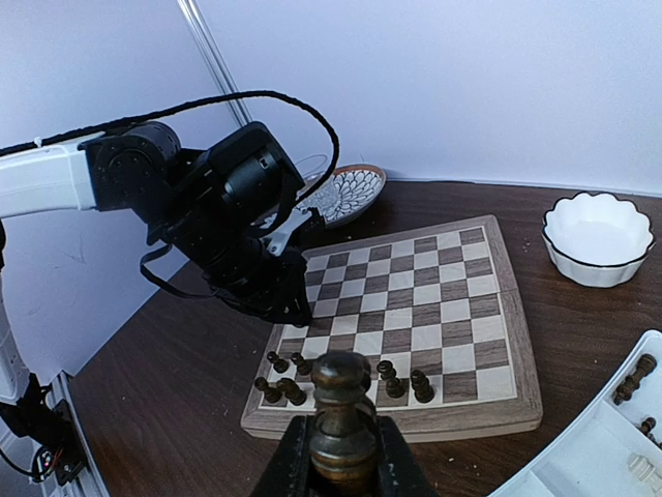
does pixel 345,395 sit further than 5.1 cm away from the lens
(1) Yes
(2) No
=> 1
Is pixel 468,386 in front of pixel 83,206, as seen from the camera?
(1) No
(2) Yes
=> 1
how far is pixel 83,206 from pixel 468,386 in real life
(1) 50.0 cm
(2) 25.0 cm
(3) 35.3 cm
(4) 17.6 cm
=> 3
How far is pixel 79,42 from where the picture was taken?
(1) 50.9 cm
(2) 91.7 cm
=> 1
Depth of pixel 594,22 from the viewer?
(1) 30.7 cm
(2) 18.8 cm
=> 1
